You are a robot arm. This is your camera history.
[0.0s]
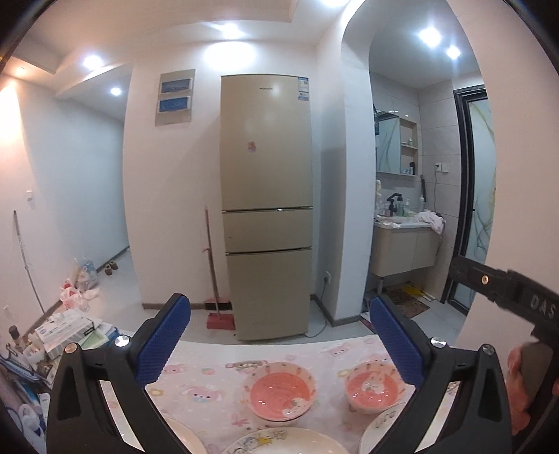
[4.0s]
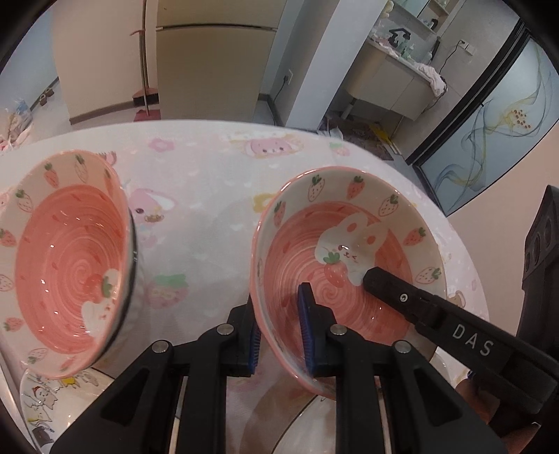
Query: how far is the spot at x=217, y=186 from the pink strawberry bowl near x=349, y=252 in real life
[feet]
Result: About 0.4 feet apart.
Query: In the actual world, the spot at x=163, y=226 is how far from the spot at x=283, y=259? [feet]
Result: Approximately 0.3 feet.
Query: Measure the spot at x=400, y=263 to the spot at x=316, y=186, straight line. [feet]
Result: Best guess: 0.3 feet.
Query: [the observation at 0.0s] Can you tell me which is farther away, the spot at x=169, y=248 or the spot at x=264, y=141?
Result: The spot at x=169, y=248, it's more distant.
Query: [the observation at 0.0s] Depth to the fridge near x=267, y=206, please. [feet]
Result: The camera is 3.9 feet from the fridge near x=267, y=206.
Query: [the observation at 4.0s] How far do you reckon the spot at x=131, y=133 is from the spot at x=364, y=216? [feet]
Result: 0.8 feet
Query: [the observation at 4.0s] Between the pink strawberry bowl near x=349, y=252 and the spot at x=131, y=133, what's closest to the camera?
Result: The pink strawberry bowl near x=349, y=252, it seems.
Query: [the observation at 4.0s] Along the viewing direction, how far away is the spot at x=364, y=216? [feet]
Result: Its depth is about 0.4 feet.
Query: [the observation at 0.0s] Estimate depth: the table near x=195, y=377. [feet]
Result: It's 1.2 feet away.
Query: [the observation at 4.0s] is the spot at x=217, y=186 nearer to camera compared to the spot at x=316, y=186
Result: No.
